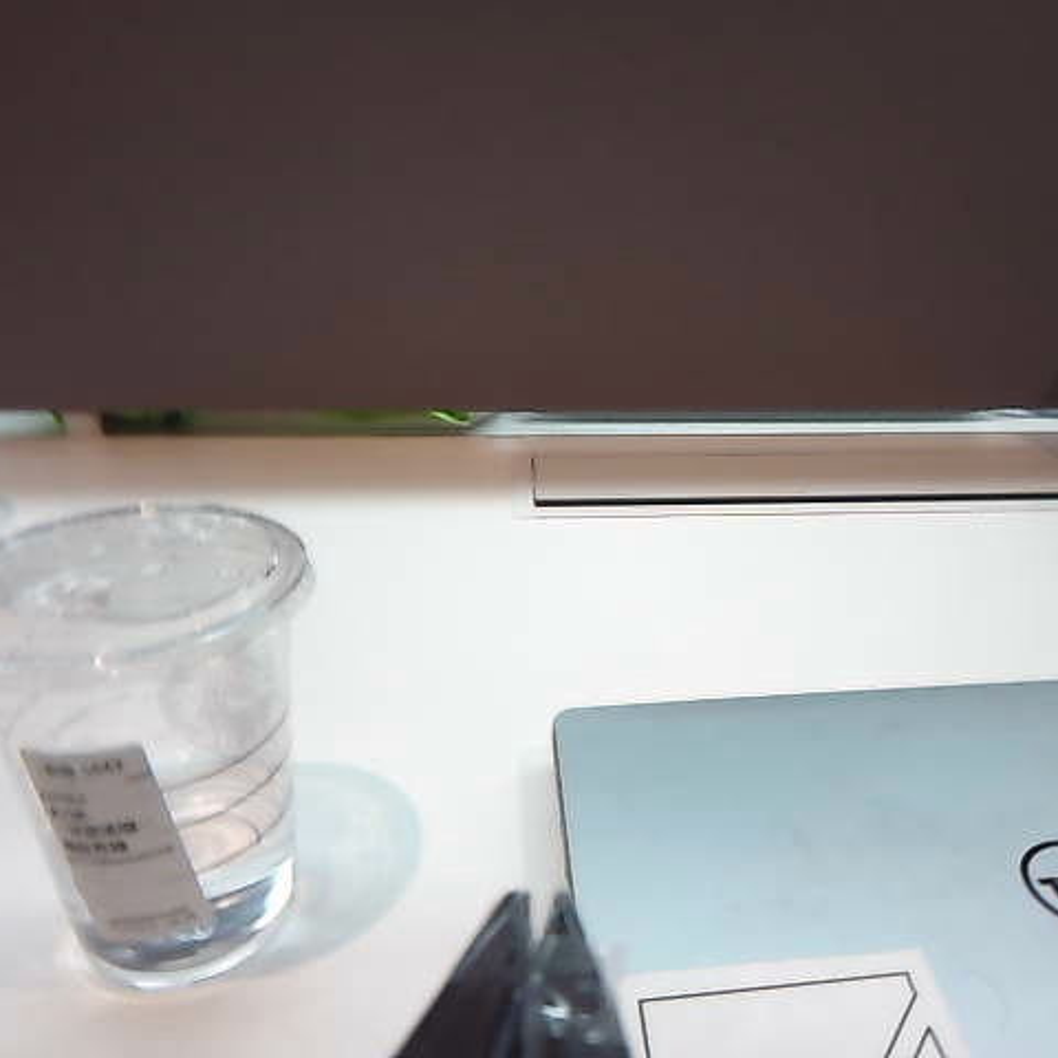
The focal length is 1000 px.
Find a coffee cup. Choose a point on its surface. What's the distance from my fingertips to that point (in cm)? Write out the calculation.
Where the fingertips would meet: pixel (537, 933), depth ≈ 9.5 cm
Coffee cup: pixel (122, 739), depth ≈ 24.9 cm
Ahead = object depth - fingertip depth = 24.9 - 9.5 = 15.4 cm
Right of the fingertips ≈ -11.8 cm
Down from the fingertips ≈ 1.4 cm
Total distance = sqrt(ahead^2 + right^2 + down^2) = sqrt(15.4^2 + (-11.8)^2 + 1.4^2) = 19.5 cm
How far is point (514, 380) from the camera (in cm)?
72.3
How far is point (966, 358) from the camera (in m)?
0.747
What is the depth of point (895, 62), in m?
0.649
